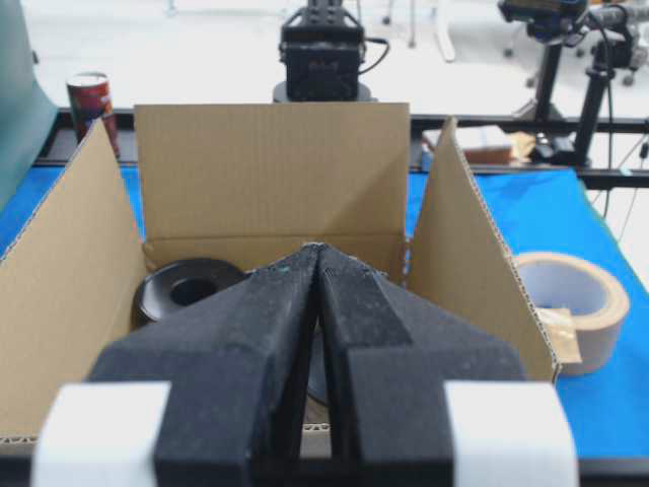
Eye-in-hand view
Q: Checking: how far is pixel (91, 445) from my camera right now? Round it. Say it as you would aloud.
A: six centimetres
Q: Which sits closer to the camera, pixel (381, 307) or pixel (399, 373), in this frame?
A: pixel (399, 373)
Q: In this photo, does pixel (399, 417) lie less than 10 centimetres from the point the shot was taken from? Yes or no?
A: yes
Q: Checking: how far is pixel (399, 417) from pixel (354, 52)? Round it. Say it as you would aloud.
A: fifty-six centimetres
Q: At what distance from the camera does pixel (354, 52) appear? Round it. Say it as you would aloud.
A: fifty-nine centimetres
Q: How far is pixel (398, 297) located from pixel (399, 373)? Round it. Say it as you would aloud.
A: three centimetres
